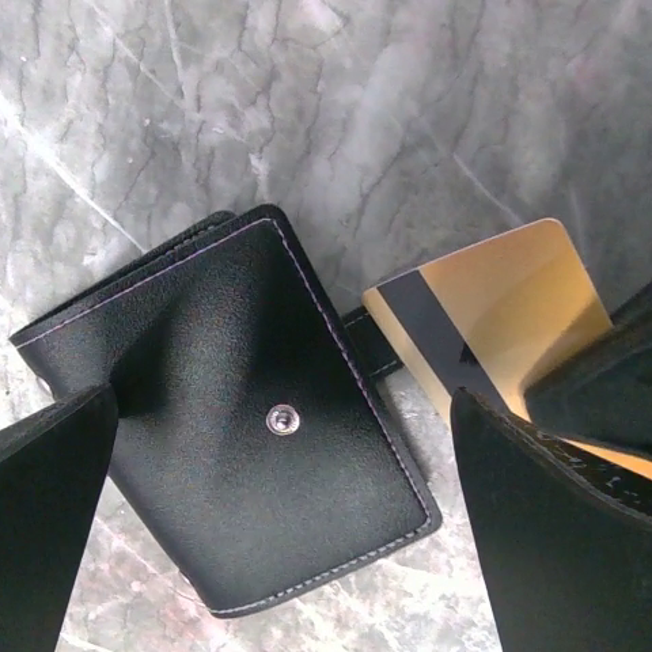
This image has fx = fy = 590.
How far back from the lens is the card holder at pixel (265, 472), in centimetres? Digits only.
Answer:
16.0
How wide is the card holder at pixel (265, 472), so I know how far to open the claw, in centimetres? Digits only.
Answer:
10.6
